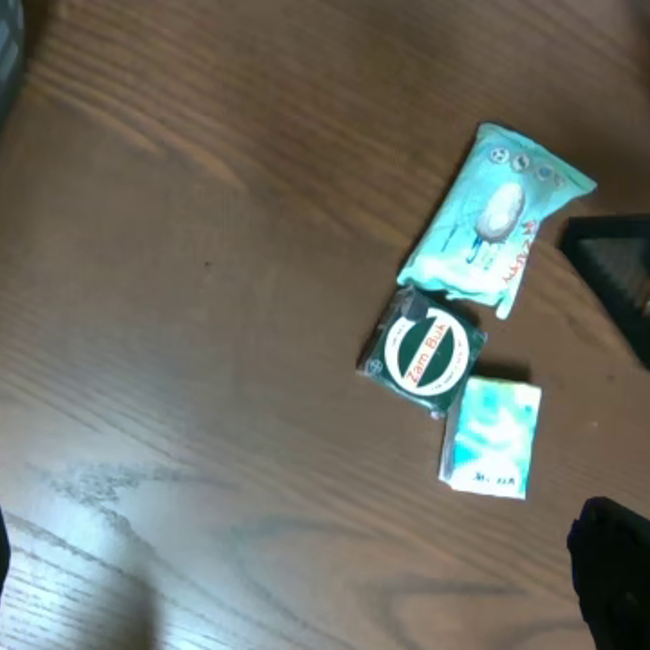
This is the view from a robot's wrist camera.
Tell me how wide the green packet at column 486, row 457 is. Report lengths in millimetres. Around 54 mm across.
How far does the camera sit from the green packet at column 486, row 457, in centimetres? 37.7 cm.
